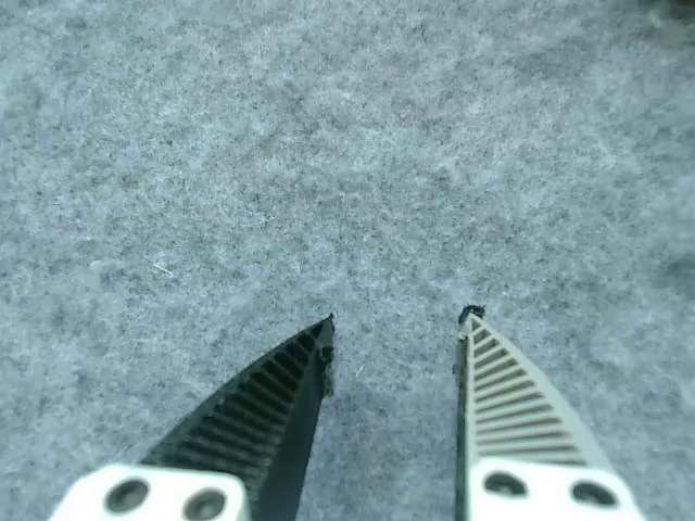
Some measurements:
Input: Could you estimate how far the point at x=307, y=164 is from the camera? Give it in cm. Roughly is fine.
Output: About 14 centimeters.
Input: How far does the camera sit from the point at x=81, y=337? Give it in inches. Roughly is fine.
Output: About 6 inches.
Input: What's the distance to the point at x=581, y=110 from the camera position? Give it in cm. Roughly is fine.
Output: About 13 centimeters.
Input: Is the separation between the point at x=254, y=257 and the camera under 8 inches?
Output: Yes.
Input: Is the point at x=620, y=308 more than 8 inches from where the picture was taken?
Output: No.
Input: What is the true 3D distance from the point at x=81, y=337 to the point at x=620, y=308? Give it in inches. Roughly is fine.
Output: About 6 inches.
